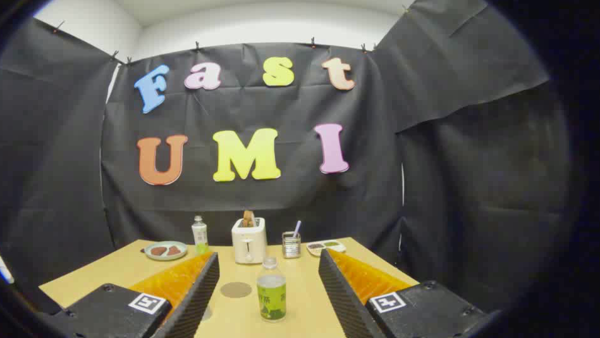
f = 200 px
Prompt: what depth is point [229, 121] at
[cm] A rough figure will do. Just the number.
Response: 99

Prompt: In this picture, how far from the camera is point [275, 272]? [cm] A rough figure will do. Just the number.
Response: 34

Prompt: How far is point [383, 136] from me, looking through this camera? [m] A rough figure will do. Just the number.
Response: 1.10

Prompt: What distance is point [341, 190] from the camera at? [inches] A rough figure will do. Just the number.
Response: 41

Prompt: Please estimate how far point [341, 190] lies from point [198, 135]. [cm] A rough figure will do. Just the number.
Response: 82

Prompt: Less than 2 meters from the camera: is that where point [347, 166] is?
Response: yes

